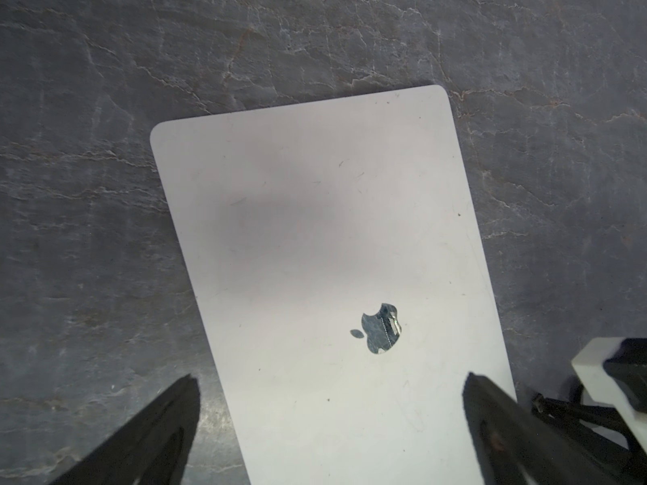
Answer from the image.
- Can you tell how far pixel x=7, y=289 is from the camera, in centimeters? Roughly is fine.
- Somewhere near 14 cm.
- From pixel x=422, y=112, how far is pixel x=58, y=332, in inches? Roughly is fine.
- It's about 11 in.
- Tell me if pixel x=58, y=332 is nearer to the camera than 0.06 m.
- No
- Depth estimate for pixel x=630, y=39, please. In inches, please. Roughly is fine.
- Somewhere near 13 in.
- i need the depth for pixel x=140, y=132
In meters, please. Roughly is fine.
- 0.16 m or so.
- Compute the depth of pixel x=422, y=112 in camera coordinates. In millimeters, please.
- Close to 219 mm.
